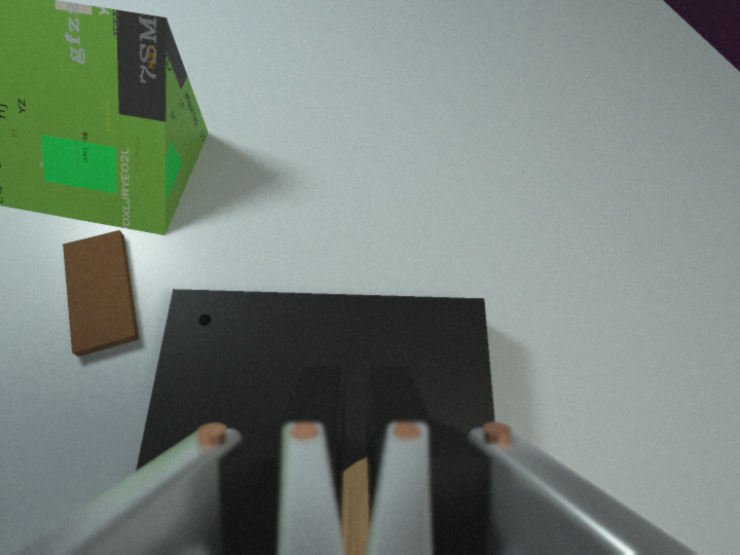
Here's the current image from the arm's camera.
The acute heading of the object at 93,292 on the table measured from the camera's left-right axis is 72°.
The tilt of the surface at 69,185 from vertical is 43°.
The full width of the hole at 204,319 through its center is 6 millimeters.
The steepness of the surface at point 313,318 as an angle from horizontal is 0°.
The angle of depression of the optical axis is 64°.
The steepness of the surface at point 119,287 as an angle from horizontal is 0°.
